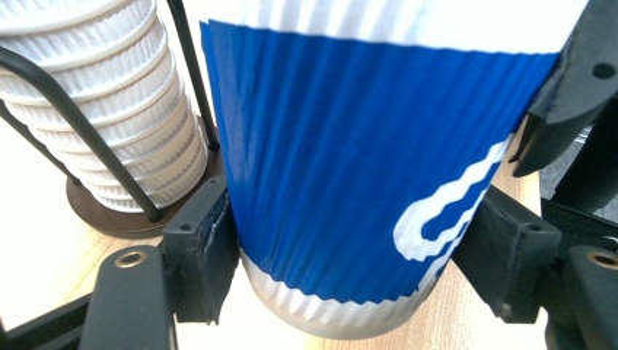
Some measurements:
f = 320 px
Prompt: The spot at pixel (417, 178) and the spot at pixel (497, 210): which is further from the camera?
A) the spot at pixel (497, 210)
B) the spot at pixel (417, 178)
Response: A) the spot at pixel (497, 210)

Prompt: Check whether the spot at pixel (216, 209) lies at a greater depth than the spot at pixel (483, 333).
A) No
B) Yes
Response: A) No

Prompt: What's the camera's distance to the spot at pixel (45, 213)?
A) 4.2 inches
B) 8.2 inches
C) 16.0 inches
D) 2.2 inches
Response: B) 8.2 inches

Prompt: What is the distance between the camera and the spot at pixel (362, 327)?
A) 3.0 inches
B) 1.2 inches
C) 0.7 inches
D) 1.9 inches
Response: A) 3.0 inches

